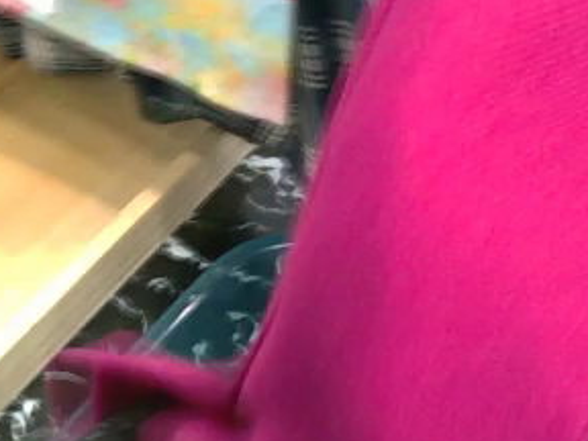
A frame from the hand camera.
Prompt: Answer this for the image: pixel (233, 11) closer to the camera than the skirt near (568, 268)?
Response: no

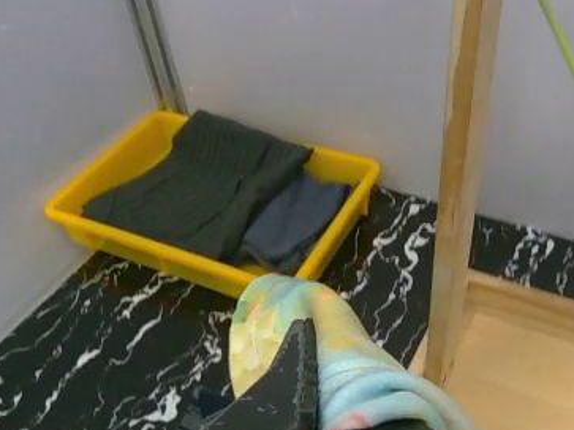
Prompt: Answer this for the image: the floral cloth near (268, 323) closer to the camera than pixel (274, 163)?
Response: yes

